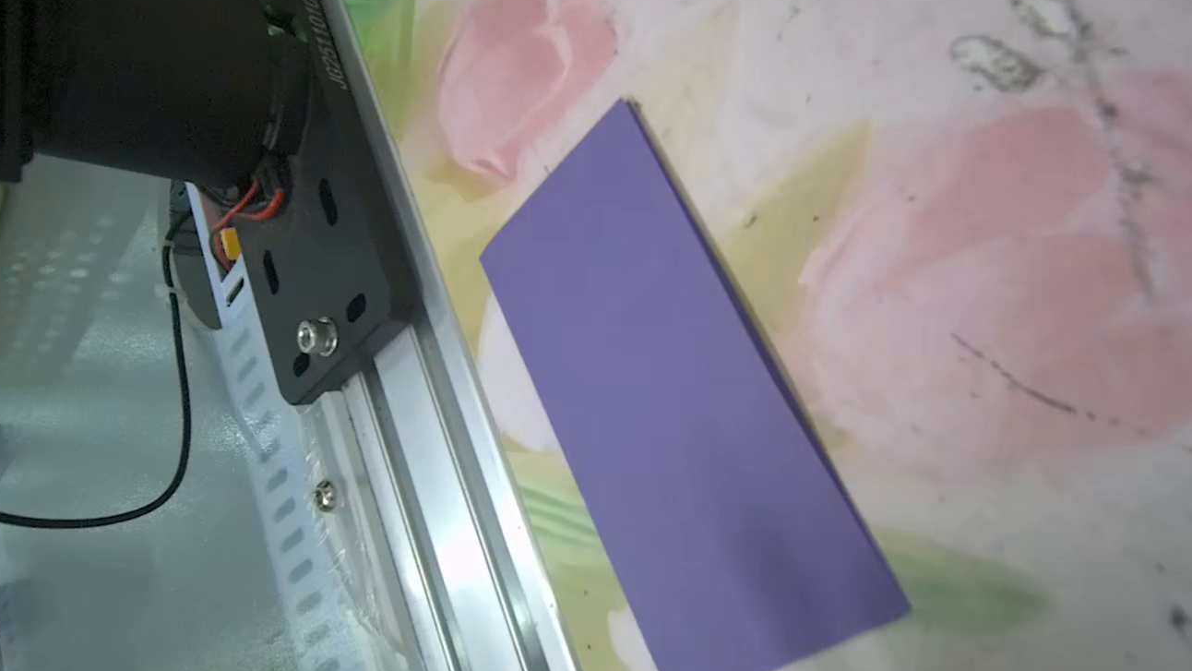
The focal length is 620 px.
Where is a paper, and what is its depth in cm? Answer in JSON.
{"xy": [685, 419], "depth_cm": 14.1}
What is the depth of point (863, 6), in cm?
11.9
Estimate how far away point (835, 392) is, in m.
0.123
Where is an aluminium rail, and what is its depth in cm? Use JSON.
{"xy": [454, 494], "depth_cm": 18.5}
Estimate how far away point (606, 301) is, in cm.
15.2
